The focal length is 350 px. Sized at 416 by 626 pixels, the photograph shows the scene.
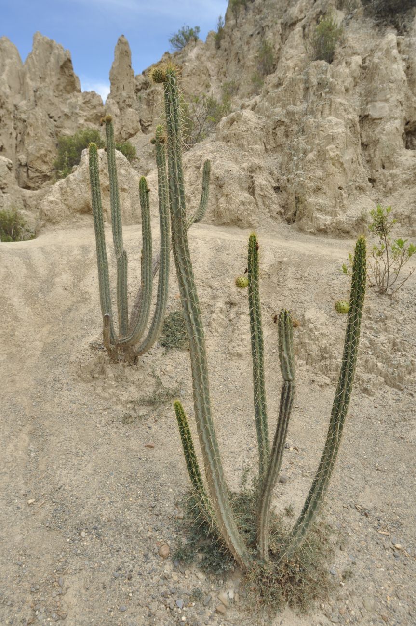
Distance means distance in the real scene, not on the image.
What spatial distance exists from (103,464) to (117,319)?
13.5 feet

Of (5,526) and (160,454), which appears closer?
(5,526)

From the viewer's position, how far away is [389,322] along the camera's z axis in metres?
7.64

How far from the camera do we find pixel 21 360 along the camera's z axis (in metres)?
7.36

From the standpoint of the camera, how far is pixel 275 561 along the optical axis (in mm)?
3467

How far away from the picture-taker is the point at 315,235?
12.6 meters

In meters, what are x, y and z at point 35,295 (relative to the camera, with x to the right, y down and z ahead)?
(-4.52, -0.45, 9.24)

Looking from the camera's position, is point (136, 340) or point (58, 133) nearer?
point (136, 340)

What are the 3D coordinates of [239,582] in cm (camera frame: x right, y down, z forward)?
(30, 257, 335)

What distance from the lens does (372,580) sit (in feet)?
11.8

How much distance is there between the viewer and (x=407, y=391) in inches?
263

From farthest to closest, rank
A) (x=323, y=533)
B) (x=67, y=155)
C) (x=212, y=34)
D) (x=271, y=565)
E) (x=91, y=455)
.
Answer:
(x=212, y=34)
(x=67, y=155)
(x=91, y=455)
(x=323, y=533)
(x=271, y=565)

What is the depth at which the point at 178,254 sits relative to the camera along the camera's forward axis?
2.74 meters

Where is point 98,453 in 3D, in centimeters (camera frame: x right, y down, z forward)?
(-158, 203, 509)

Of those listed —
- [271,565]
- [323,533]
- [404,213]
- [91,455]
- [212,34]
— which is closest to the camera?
[271,565]

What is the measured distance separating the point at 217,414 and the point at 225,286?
4013mm

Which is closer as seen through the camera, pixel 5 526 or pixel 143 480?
pixel 5 526

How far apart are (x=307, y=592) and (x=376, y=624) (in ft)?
2.15

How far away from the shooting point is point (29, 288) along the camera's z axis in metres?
9.39

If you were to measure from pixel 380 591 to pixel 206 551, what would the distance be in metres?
1.77

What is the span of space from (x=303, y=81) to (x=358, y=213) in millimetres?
6919

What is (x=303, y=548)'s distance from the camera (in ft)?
11.7

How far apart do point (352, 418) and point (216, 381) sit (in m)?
2.67
